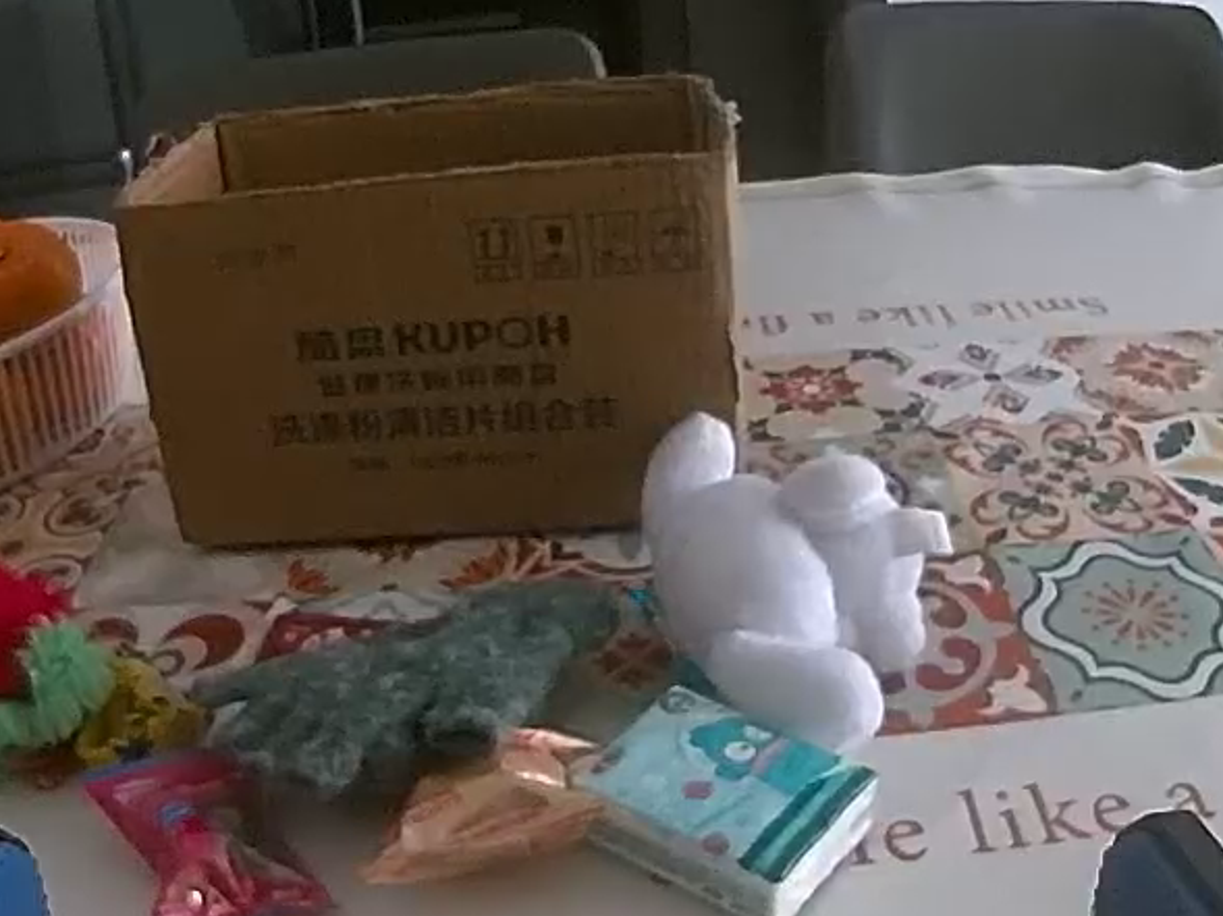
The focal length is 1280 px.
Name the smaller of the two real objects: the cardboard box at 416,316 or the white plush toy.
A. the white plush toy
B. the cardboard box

A

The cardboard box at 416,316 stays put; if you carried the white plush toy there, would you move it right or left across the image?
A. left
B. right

A

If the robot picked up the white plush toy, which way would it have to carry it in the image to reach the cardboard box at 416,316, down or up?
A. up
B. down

A

